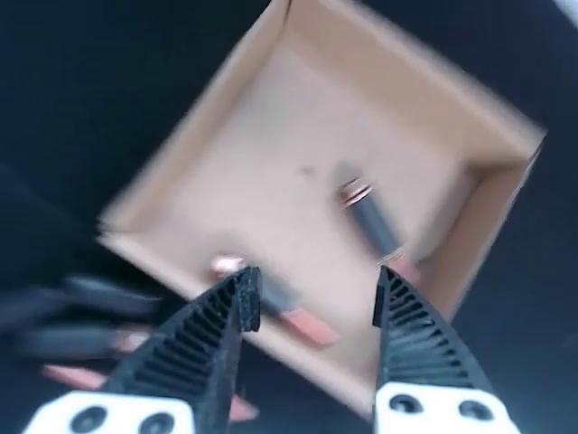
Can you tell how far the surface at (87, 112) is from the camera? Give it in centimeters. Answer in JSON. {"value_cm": 24.1}
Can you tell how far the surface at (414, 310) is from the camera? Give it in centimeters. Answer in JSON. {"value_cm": 10.4}
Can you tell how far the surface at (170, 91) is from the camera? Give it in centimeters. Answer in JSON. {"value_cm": 24.8}
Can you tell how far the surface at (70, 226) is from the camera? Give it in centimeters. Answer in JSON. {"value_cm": 23.3}
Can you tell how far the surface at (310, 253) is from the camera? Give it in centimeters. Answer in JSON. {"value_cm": 24.1}
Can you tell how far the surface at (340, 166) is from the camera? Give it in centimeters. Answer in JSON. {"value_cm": 24.9}
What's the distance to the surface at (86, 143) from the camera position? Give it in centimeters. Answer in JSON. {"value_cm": 23.9}
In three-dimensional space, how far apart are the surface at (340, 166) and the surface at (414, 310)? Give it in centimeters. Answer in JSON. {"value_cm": 15.4}
